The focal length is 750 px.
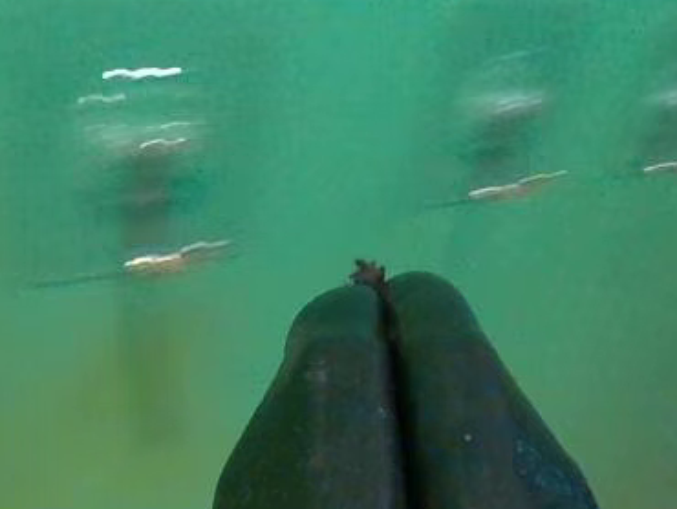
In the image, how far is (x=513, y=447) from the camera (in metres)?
0.065

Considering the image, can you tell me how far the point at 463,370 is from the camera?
0.072 meters

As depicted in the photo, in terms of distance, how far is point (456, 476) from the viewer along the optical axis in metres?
0.062

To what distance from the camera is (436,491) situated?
6.2 cm

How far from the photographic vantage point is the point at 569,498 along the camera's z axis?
6.5 cm

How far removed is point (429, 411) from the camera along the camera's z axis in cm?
6.8

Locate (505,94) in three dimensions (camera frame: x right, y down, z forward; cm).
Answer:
(4.7, -4.5, 20.9)

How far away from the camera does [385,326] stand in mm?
84

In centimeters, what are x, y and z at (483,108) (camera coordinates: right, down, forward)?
(4.0, -4.0, 20.7)

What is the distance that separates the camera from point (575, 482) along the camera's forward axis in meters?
0.068

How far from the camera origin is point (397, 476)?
63 mm
